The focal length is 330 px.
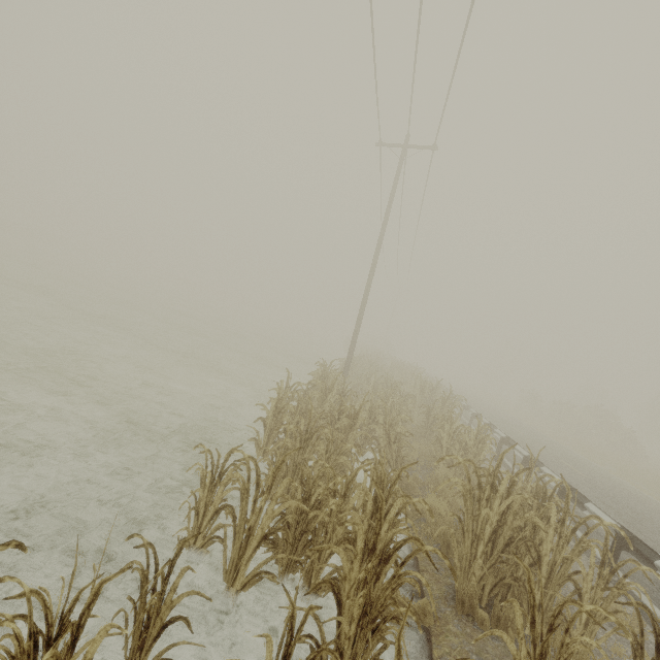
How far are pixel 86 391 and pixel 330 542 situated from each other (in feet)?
22.6

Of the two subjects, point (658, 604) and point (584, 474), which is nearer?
point (658, 604)

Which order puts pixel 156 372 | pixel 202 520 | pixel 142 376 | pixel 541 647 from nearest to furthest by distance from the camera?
pixel 541 647, pixel 202 520, pixel 142 376, pixel 156 372

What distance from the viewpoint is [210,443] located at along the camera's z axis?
7051mm

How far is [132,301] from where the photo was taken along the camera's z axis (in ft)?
83.5

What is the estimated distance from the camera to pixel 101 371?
912 cm

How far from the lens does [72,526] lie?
12.9 ft

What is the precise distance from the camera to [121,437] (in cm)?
618

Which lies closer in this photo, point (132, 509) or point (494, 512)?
point (494, 512)

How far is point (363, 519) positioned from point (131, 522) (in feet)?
9.98

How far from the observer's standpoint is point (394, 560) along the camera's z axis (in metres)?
3.25

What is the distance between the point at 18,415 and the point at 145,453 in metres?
2.33

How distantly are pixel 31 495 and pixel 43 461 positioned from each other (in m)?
0.83

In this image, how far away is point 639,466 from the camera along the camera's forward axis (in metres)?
22.5

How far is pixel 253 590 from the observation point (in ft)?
12.7

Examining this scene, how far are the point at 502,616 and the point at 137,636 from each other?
12.8 ft

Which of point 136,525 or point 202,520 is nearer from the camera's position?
point 202,520

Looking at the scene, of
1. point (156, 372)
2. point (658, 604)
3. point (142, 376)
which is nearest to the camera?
point (658, 604)

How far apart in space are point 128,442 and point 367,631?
17.3 feet

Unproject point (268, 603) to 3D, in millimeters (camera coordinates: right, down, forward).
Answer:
(-700, 3124, 3766)

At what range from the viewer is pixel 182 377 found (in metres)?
10.9
